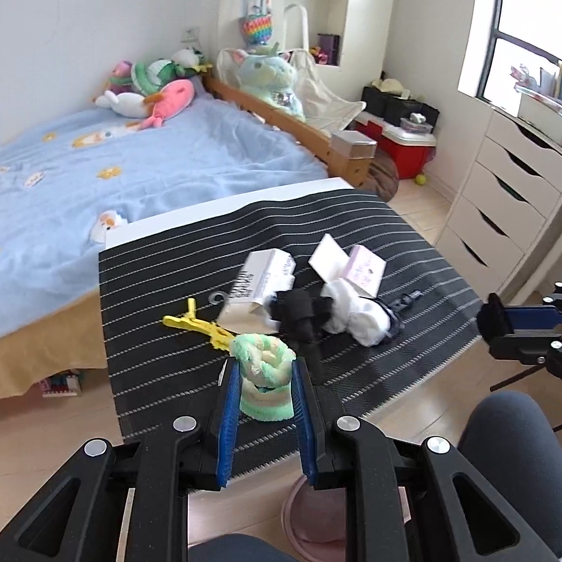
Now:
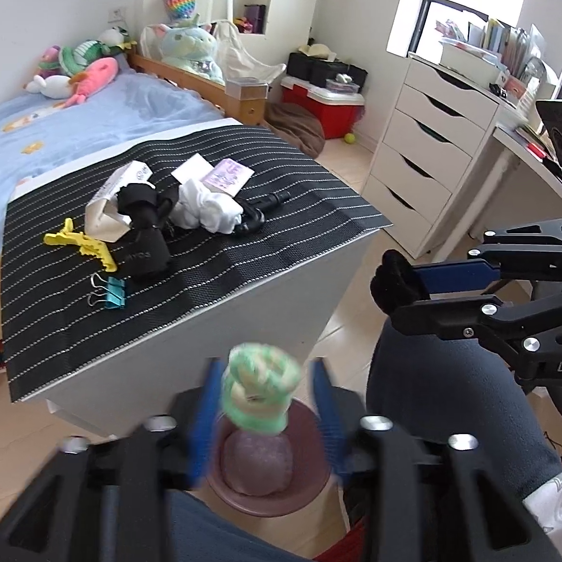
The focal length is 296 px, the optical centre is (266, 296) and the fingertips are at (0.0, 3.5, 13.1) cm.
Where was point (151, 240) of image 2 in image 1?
[311, 358]
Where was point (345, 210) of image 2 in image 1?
[463, 310]
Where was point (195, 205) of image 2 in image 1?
[346, 313]
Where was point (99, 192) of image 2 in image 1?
[241, 285]
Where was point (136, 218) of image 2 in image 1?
[294, 330]
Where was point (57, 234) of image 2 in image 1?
[181, 318]
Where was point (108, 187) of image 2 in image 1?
[256, 284]
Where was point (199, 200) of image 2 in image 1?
[351, 308]
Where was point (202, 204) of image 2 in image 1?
[355, 314]
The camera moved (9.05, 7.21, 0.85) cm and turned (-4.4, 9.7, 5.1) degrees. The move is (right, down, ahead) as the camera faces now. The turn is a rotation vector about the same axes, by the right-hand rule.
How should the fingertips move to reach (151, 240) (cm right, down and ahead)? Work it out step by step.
Same point in image 1: (311, 358)
Lens distortion: too large to triangulate
Depth ~ 21.8 cm
Right of the camera ~ -9.1 cm
Down from the camera ~ -4.4 cm
From the fingertips = (right, down, depth) - fingertips = (-9.1, -4.4, 21.8) - (0.0, 3.5, 13.1) = (-9.1, -7.9, 8.7) cm
Between the fingers? no
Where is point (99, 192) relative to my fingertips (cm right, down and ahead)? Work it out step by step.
Same point in image 1: (241, 285)
Lens distortion: too large to triangulate
Depth ~ 22.7 cm
Right of the camera ~ -15.2 cm
Down from the camera ~ -9.4 cm
From the fingertips = (right, down, depth) - fingertips = (-15.2, -9.4, 22.7) - (0.0, 3.5, 13.1) = (-15.2, -12.9, 9.6) cm
Between the fingers? no
